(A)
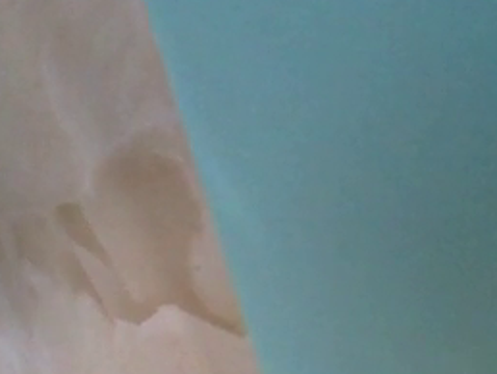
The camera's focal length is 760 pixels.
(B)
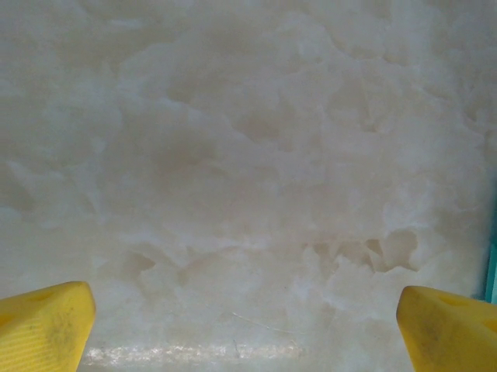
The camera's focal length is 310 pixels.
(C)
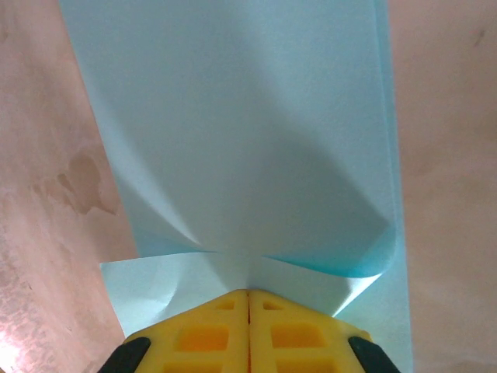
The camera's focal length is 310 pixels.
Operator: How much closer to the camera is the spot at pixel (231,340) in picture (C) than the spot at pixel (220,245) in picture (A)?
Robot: 4.0 centimetres
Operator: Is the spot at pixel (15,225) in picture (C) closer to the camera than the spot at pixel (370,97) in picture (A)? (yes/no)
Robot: no
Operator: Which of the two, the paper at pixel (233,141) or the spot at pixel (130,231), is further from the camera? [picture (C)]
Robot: the spot at pixel (130,231)
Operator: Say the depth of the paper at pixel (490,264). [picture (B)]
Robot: around 21.6 centimetres
